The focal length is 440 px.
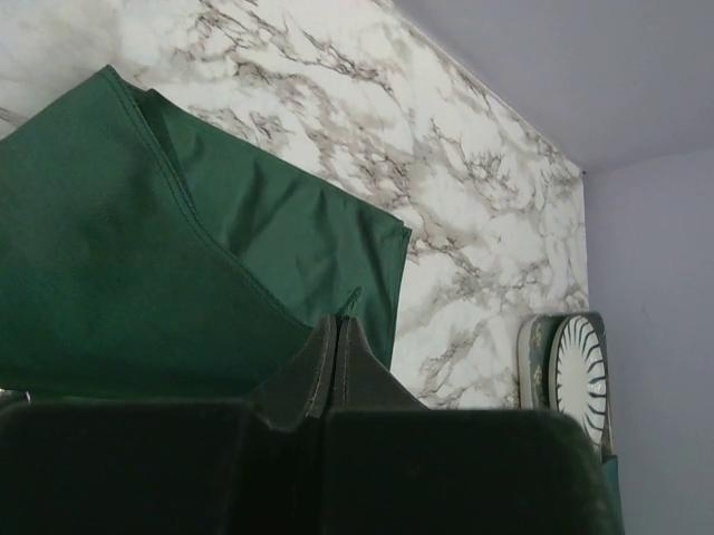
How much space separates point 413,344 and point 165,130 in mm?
258

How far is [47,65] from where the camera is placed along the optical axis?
0.677 ft

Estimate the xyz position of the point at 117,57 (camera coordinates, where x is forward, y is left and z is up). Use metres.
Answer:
(0.229, 0.129, 0.114)

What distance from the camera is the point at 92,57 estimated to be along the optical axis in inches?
8.68

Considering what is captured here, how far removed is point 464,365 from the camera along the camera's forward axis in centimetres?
44.7

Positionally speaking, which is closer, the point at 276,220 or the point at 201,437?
the point at 201,437

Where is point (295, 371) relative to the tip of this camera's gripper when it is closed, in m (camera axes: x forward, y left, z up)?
(-0.052, 0.008, -0.003)

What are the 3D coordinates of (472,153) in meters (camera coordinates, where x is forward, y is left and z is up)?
(0.492, -0.127, 0.135)

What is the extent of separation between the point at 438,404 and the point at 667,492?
1.731 feet

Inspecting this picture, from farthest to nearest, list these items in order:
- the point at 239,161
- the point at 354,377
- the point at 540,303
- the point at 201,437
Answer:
the point at 540,303
the point at 239,161
the point at 354,377
the point at 201,437

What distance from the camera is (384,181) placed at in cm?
37.8

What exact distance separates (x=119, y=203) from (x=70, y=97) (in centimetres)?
5.3

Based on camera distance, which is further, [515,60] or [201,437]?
[515,60]

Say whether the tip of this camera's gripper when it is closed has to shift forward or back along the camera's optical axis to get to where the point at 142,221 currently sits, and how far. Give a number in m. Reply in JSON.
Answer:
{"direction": "forward", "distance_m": 0.066}

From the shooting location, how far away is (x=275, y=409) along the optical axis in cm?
7.5

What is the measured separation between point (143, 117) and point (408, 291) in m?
0.249

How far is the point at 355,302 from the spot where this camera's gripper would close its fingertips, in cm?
17.4

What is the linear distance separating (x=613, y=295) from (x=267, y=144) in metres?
0.696

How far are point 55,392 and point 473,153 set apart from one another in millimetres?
445

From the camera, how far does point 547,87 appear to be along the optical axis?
21.46 inches

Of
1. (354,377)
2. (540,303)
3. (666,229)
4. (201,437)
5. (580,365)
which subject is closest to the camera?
(201,437)

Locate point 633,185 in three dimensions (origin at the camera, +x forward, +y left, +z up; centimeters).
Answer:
(75.9, -47.9, 15.3)

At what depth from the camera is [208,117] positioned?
0.264 meters

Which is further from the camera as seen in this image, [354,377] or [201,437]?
[354,377]

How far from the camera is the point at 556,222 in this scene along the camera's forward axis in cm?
66.0

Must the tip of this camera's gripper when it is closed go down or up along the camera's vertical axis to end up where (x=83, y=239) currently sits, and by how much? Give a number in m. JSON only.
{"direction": "up", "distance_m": 0.034}

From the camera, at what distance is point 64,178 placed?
0.196 m
